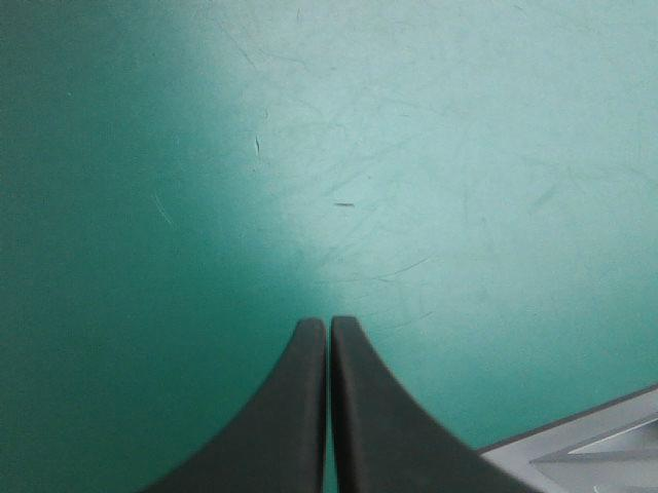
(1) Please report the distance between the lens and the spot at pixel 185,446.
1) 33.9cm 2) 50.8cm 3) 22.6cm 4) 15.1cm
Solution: 3
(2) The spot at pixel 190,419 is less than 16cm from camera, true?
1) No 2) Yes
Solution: 1
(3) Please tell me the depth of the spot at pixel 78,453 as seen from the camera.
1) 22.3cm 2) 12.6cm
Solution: 1
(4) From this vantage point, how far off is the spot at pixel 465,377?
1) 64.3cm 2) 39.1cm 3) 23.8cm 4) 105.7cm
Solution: 3
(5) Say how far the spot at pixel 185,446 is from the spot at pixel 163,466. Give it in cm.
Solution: 1.2cm
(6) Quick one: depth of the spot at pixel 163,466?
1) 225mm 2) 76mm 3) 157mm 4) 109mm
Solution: 1
